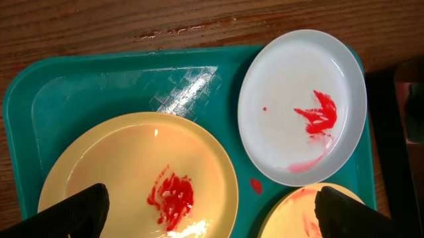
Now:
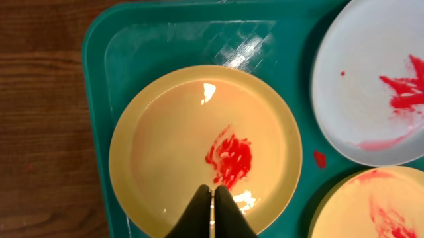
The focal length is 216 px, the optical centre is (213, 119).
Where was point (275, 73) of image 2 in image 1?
[207, 112]
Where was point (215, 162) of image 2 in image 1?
[158, 203]
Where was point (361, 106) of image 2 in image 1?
[284, 135]
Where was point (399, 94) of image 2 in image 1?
[312, 122]
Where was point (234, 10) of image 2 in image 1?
[164, 60]
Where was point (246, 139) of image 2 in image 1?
[186, 176]
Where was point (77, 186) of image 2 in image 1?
out of view
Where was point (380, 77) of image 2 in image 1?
[295, 110]
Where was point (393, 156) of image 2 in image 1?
[314, 175]
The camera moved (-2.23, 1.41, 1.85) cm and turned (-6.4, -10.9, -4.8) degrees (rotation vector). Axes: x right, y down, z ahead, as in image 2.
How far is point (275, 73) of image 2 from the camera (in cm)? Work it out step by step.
Match in image 1: (207, 112)
Lens distortion: small
With the camera's turn undone = (207, 112) rotated by (6.4, 10.9, 4.8) degrees = (250, 89)
Shift in x = 250 - 275 = -25 px
Pixels from centre = 250 - 213 = 37 px
Depth = (focal length × move right - pixels from centre × move ahead) / shift = (216 × (-2.23) - 37 × 1.85) / (-25) = (-481.68 - 68.45) / (-25) = -550.13 / (-25) = 22.0 cm
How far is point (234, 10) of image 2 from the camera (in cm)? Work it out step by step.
Match in image 1: (164, 60)
Lens distortion: small
With the camera's turn undone = (164, 60) rotated by (6.4, 10.9, 4.8) degrees = (211, 33)
Shift in x = 211 - 234 = -23 px
Pixels from centre = 211 - 213 = -2 px
Depth = (focal length × move right - pixels from centre × move ahead) / shift = (216 × (-2.23) - (-2) × 1.85) / (-23) = (-481.68 - (-3.7)) / (-23) = -477.98 / (-23) = 20.8 cm
